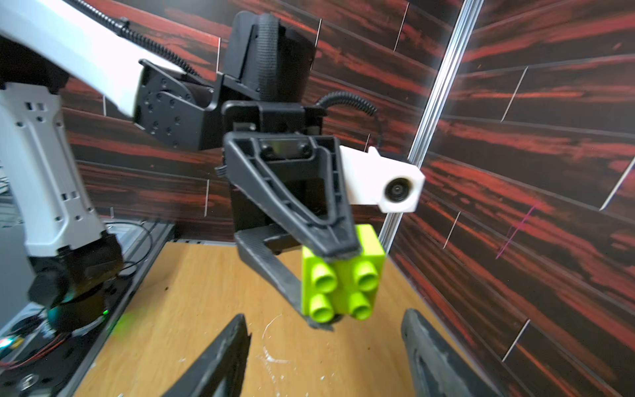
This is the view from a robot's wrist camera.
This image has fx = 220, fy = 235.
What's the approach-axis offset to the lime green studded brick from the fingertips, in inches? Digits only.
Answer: 0.3
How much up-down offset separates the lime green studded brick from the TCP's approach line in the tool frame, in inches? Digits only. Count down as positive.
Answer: -0.4
